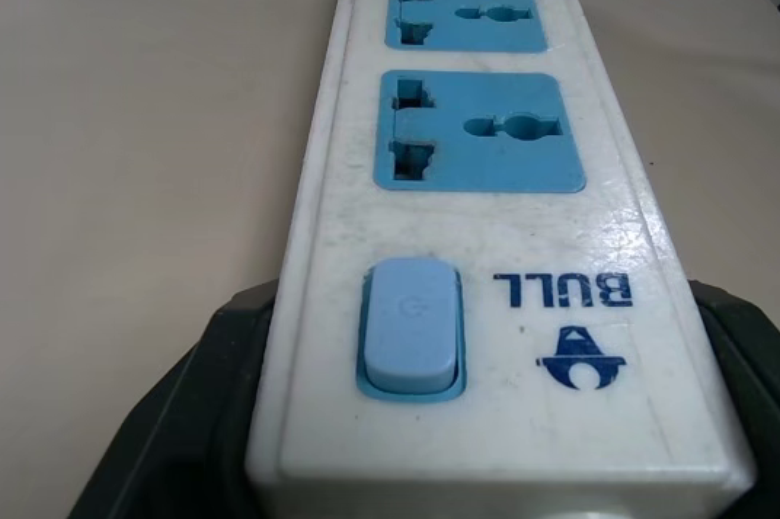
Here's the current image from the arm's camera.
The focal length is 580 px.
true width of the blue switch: 0.01 m
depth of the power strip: 0.07 m
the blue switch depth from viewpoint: 0.07 m
